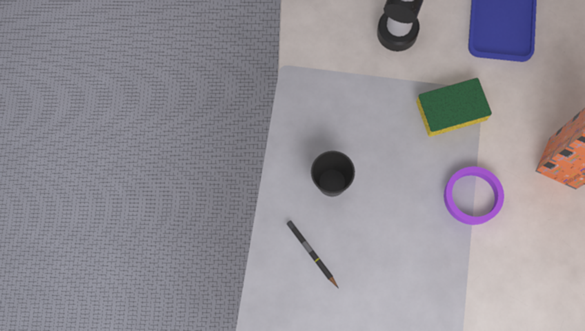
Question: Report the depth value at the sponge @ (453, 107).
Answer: around 44 inches

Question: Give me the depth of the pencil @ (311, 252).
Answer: around 43 inches

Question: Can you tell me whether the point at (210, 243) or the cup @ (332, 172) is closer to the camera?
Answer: the cup @ (332, 172)

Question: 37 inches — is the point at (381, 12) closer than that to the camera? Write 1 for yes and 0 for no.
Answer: 0

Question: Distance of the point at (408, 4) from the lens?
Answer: around 41 inches

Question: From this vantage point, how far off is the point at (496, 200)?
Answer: around 43 inches

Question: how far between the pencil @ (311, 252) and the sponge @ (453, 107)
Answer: around 14 inches

